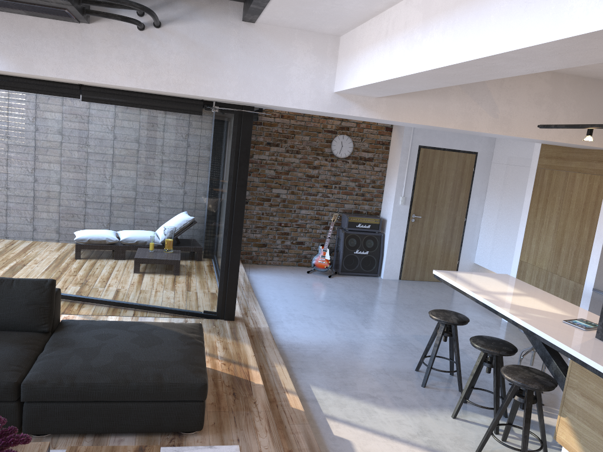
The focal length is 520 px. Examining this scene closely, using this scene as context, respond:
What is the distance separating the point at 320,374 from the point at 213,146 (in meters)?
2.29

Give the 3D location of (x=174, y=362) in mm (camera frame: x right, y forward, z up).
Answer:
(-777, 3199, -789)

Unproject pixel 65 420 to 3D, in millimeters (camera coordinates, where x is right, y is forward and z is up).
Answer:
(-1318, 2918, -1043)

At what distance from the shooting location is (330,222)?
8368 millimetres

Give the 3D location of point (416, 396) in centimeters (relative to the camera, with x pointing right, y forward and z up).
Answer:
(97, 438, -137)

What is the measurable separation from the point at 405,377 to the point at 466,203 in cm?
432

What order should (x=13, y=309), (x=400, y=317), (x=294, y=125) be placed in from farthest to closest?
(x=294, y=125), (x=400, y=317), (x=13, y=309)

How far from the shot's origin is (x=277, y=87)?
4.26m

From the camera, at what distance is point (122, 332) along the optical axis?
3566 millimetres

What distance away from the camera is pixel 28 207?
200 inches

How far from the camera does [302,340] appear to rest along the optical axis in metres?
5.34

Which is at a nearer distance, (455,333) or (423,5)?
(423,5)

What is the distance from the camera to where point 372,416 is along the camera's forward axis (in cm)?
398

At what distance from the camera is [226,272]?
5009 millimetres

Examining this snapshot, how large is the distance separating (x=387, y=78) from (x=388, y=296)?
4509mm

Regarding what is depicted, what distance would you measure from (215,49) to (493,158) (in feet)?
18.2

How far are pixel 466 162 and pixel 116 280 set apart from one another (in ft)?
18.3

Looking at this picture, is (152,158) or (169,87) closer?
(169,87)

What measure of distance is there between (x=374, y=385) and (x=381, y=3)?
119 inches

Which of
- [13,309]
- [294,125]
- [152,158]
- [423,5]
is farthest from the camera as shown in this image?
[294,125]

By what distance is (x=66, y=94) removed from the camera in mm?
4353

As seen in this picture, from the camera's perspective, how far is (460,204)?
828 centimetres

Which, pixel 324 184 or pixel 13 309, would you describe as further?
pixel 324 184
